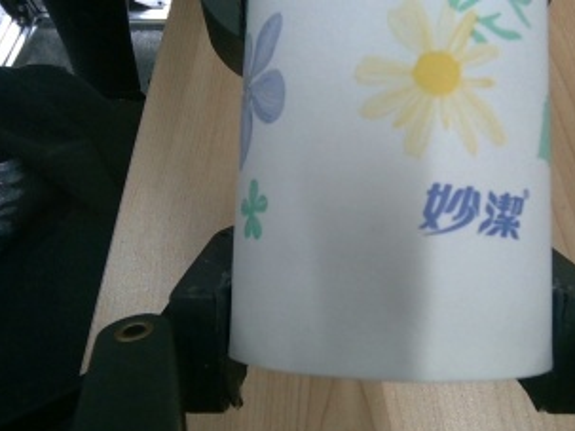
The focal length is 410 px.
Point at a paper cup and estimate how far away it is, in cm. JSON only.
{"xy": [393, 270], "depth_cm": 5.7}
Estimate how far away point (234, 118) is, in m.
0.213
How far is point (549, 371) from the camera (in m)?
0.072
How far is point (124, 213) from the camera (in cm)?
18.5
